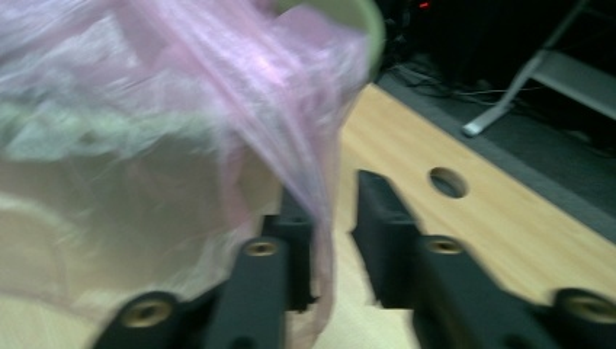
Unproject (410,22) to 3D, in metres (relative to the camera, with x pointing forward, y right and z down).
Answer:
(1.811, 0.594, -0.875)

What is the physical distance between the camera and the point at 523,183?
4.648 ft

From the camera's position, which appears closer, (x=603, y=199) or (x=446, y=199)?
(x=446, y=199)

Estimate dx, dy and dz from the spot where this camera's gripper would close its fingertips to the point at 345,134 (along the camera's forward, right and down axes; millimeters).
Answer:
(296, 40, -58)

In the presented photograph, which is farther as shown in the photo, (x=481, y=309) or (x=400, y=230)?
(x=400, y=230)

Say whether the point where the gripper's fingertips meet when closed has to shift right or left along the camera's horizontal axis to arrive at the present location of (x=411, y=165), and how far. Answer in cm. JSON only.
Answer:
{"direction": "right", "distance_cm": 12.1}

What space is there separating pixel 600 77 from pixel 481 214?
162.3 centimetres

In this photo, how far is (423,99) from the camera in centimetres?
173.3

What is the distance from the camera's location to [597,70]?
1.43 m

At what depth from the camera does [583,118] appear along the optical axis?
5.557ft

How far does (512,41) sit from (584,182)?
78.1 centimetres

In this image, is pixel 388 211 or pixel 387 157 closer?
pixel 388 211

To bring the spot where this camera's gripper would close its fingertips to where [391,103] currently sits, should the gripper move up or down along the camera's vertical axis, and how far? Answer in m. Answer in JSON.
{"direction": "up", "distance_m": 0.112}

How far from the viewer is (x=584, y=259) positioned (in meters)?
0.34

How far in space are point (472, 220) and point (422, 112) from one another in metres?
1.42

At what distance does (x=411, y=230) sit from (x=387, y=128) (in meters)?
0.38

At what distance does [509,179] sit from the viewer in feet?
1.33

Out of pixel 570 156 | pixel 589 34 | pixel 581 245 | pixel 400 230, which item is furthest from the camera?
pixel 570 156

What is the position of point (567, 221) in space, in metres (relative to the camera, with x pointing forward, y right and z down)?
(0.374, 0.310, 0.056)

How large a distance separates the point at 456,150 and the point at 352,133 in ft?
0.48

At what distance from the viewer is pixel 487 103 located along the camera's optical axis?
1.80 m

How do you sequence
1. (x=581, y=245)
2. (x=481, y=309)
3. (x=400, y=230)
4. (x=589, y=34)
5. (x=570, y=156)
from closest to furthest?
(x=481, y=309) < (x=400, y=230) < (x=581, y=245) < (x=589, y=34) < (x=570, y=156)

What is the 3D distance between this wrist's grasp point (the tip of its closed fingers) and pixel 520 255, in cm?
31.6

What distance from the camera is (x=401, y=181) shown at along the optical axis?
14.62 inches

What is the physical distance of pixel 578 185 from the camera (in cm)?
147.7

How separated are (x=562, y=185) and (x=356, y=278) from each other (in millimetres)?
1644

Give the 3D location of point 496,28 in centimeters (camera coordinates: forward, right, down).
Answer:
(141.8, 85.4, -66.1)
